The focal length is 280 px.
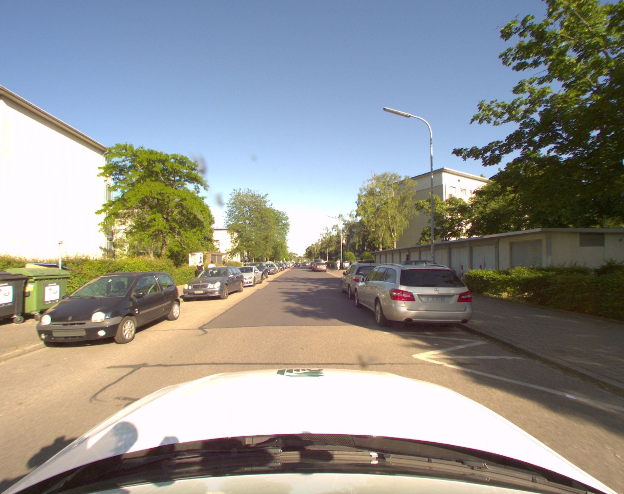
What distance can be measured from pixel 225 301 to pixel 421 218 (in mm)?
47862

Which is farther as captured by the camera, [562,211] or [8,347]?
[562,211]

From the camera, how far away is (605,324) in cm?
624

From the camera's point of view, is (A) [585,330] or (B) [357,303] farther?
(B) [357,303]

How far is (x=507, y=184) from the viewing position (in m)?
12.9

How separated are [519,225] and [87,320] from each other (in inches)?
1319

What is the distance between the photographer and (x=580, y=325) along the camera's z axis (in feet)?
20.5

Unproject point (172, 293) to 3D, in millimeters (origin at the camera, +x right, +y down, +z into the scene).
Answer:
(-3954, 1274, 7674)

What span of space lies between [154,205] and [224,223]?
43891 mm

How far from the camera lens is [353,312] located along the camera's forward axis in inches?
334

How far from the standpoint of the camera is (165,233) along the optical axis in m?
22.6

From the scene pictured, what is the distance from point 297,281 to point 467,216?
74.0 ft

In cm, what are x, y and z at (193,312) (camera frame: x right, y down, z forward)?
(-401, 214, 913)

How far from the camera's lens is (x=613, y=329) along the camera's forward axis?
5852 millimetres

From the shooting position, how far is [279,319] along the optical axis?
746cm

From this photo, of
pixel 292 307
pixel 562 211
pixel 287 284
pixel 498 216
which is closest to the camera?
pixel 292 307

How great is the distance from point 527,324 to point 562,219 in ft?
69.4

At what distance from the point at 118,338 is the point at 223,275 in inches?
315

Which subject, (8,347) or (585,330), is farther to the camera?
(585,330)

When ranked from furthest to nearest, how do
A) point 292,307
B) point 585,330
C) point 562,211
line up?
point 562,211, point 292,307, point 585,330

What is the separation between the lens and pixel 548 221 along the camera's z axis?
78.4 feet

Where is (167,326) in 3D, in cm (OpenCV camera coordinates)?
(-376, 203, 699)

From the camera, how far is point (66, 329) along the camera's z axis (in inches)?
194
